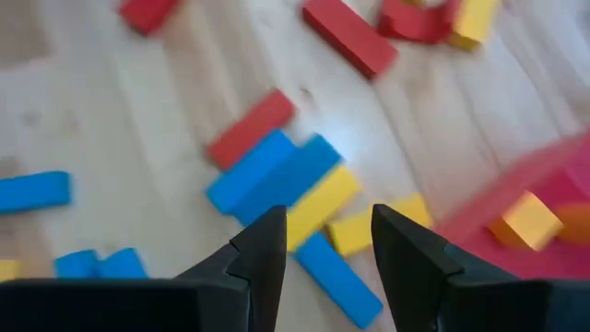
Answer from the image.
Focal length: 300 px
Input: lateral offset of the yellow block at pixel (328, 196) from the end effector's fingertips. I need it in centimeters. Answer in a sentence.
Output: Seen from the wrist camera, the yellow block at pixel (328, 196) is offset from the fingertips by 1.2 centimeters to the right.
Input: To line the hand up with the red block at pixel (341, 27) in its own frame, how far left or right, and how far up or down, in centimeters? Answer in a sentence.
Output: The sideways and vertical offset from the gripper's axis to the red block at pixel (341, 27) is 2.4 centimeters to the right and 7.8 centimeters up.
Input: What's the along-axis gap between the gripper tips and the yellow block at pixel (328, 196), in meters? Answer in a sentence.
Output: Looking down the gripper's axis, the fingertips are behind the yellow block at pixel (328, 196) by 0.112 meters.
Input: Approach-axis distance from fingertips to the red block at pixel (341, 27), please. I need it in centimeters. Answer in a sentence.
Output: Measured along the approach axis, the fingertips are short of the red block at pixel (341, 27) by 18.0 centimeters.
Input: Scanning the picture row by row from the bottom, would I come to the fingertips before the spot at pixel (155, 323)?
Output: No.
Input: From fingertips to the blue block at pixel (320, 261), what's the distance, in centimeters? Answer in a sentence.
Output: The blue block at pixel (320, 261) lies roughly 12.5 centimeters from the fingertips.
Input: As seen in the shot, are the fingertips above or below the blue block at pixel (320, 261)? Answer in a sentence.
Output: The fingertips appear above the blue block at pixel (320, 261) in the shot.
